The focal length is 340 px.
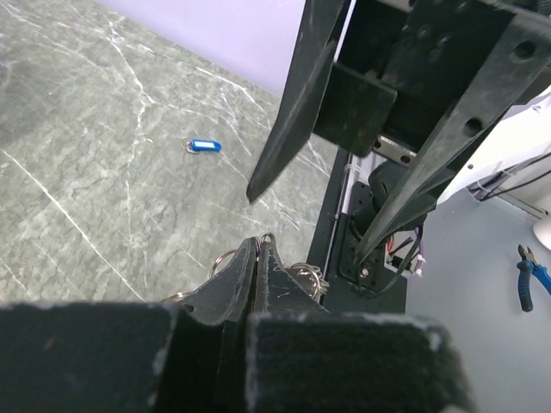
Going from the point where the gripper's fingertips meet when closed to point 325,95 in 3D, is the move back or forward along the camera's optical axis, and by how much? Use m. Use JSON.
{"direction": "forward", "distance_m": 0.050}

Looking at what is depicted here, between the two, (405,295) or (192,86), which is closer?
(405,295)

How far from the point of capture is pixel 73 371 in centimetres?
3.1

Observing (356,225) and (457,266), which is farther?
(457,266)

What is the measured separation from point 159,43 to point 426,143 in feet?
2.082

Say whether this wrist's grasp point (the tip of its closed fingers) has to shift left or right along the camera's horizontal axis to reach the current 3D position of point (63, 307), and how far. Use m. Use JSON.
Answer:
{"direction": "left", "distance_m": 0.016}

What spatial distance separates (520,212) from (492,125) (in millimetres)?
758

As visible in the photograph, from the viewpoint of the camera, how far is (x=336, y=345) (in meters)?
0.032

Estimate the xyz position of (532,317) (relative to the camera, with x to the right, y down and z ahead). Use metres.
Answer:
(0.441, 0.185, 0.569)

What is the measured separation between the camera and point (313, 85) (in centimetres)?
16.6

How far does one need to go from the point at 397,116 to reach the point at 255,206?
32.0cm

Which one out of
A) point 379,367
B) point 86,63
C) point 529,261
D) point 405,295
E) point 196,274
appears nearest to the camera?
point 379,367

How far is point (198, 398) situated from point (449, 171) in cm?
17.3

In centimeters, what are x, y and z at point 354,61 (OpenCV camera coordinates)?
(4.5, -8.2, 18.7)

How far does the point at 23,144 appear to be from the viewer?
419 millimetres

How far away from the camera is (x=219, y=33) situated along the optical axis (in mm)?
668

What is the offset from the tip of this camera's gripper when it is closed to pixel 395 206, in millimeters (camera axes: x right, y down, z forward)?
(61, -18, 2)

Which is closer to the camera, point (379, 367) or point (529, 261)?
point (379, 367)

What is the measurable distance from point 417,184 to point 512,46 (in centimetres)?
6.4

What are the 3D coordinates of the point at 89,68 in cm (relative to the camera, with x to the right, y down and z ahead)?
(-29.7, -22.6, 53.7)

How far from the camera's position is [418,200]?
0.603 feet

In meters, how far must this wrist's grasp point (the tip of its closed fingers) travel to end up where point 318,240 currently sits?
0.360

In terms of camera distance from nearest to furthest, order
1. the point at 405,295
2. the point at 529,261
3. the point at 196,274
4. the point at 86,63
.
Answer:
the point at 196,274, the point at 405,295, the point at 86,63, the point at 529,261

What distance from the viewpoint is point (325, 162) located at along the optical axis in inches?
24.07

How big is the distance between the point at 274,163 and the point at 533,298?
655mm

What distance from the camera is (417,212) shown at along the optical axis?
18.7 centimetres

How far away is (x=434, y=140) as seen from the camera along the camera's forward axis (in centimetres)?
14.8
